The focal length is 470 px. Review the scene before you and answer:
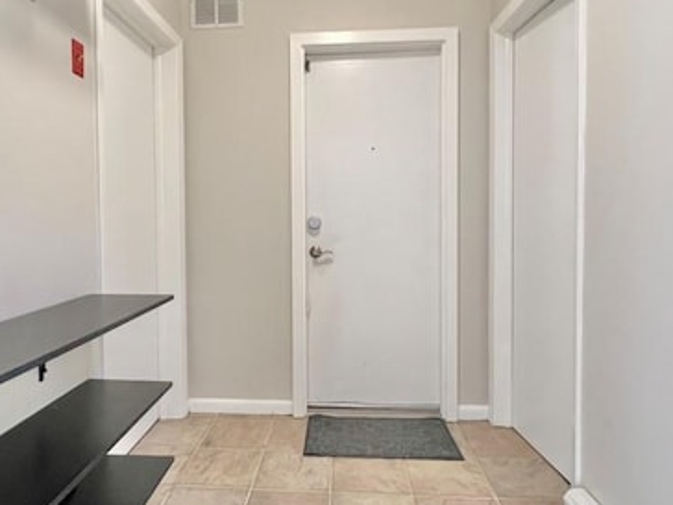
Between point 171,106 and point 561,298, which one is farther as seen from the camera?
point 171,106

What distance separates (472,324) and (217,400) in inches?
56.9

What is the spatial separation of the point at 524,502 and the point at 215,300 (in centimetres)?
169

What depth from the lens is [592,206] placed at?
4.94ft

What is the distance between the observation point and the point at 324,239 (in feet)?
8.60

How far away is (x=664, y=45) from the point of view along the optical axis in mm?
1172

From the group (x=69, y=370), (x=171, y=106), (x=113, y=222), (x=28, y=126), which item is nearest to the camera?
(x=28, y=126)

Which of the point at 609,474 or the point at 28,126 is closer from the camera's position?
the point at 28,126

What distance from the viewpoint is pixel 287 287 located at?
256 centimetres

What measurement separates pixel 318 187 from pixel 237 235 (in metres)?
0.52

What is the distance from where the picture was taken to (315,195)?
2.60 meters

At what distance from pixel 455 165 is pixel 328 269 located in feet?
2.87

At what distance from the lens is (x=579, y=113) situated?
61.5 inches

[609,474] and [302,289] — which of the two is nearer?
[609,474]

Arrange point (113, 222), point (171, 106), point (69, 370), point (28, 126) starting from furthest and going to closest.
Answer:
point (171, 106) → point (113, 222) → point (69, 370) → point (28, 126)

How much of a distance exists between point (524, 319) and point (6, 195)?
2.16 meters

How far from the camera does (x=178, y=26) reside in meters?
2.40

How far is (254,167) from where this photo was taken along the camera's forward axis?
2.50 meters

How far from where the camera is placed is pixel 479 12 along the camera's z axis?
8.00ft

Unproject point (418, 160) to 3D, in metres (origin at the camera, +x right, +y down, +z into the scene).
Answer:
(0.44, -0.51, 2.58)

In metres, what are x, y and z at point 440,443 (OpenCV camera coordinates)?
(0.49, 0.90, 2.33)

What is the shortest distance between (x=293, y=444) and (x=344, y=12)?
2200 mm

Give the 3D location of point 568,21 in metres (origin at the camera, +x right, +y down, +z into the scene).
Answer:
(0.89, -0.90, 1.84)
